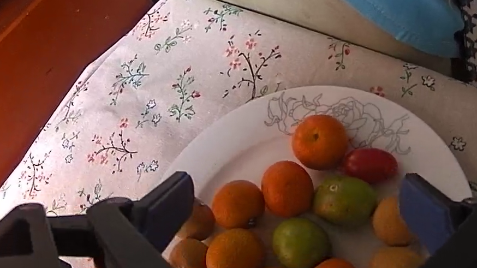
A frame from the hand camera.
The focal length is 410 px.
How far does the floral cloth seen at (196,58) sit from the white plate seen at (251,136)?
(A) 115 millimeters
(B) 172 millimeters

(A) 115 millimeters

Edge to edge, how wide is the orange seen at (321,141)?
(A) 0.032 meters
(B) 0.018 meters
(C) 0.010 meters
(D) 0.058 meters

(A) 0.032 meters

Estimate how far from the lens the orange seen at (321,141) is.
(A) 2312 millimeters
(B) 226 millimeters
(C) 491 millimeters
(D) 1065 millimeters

(B) 226 millimeters

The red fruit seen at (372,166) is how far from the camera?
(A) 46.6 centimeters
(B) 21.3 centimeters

(B) 21.3 centimeters

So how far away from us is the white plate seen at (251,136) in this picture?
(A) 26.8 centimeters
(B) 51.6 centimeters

(A) 26.8 centimeters

